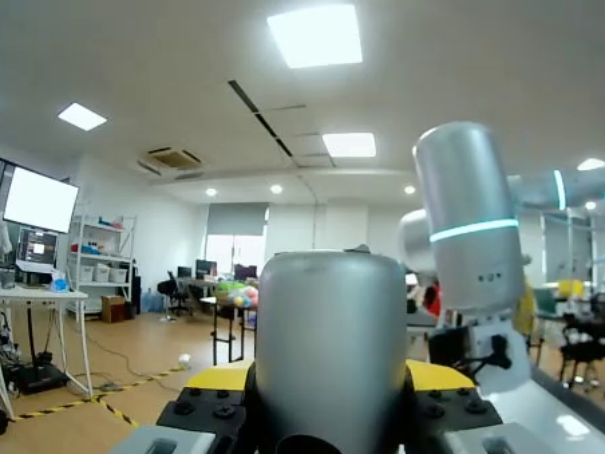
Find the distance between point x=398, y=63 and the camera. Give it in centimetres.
Its depth is about 191.7 cm.
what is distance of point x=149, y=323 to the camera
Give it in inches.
152.7 in.
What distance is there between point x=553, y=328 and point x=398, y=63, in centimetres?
approx 339.8 cm
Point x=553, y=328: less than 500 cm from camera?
yes
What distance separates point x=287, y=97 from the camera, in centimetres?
Its depth is about 254.1 cm.
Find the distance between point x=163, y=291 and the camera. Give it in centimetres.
The depth is 441.9 cm.
